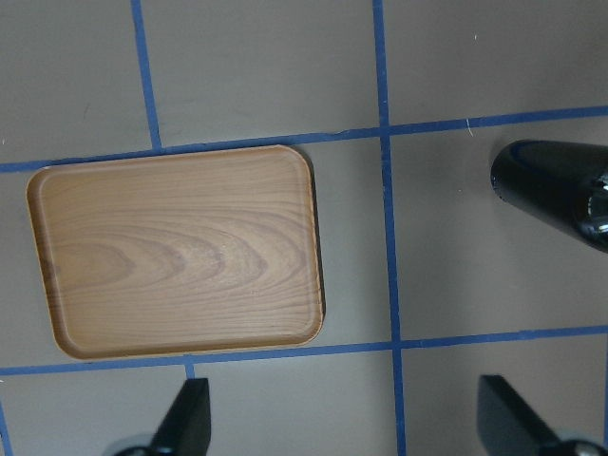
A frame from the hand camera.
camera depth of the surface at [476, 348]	0.501 metres
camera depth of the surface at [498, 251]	0.480 metres
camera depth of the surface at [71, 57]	0.457 metres
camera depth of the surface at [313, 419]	0.524 metres
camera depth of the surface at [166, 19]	0.448 metres
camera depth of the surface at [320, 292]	0.487 metres
